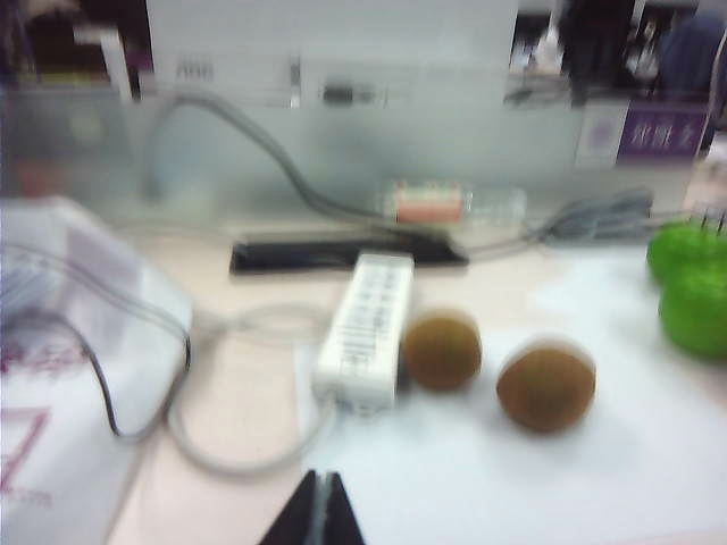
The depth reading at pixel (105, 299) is 15.9 inches.
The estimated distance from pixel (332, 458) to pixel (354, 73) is 23.6 inches.
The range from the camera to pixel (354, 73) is 29.9 inches.
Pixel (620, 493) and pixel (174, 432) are 10.7 inches apart.
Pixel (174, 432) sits 13.0 inches from the camera.
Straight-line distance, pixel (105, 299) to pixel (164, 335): 2.8 inches.
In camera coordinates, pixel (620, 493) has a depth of 11.8 inches.
